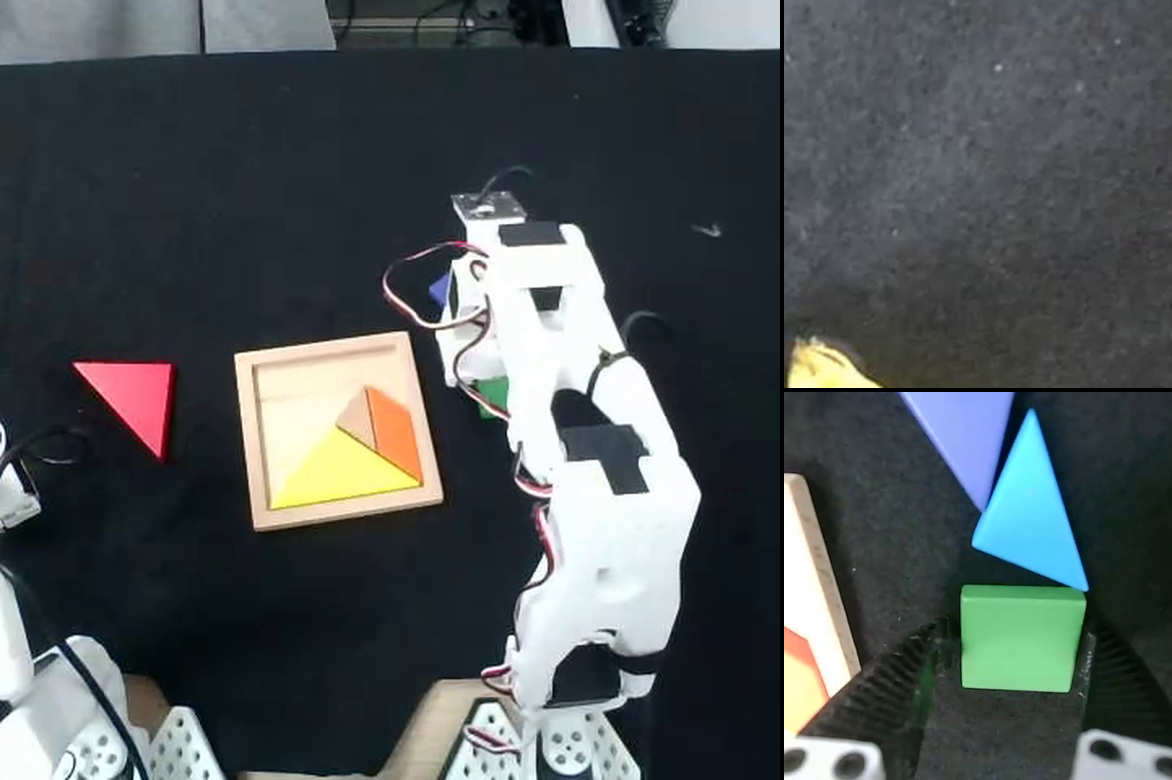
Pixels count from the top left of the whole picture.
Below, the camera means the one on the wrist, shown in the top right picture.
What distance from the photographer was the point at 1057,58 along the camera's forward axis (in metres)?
0.119

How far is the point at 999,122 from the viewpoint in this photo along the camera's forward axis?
120 mm

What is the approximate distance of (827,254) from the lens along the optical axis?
12.0 cm

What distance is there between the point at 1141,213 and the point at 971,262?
0.025 meters

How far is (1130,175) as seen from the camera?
4.95 inches

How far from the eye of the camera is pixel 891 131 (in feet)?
0.384

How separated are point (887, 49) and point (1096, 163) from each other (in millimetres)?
33

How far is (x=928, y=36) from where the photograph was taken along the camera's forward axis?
115 millimetres

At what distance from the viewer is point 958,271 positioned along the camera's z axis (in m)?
0.125

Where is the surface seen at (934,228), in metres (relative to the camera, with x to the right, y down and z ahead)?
(-0.006, 0.005, 0.122)

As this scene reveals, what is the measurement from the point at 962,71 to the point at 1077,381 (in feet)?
0.167

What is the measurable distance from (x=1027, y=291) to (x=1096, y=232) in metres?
0.013

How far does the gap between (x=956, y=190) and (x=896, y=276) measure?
0.050 ft

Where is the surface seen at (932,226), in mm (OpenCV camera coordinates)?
(-6, 5, 122)

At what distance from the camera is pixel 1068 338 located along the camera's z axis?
0.430 feet

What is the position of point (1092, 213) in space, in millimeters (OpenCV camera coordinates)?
(16, 3, 126)

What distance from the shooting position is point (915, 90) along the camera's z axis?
0.381 ft

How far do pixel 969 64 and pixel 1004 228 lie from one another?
0.024 meters
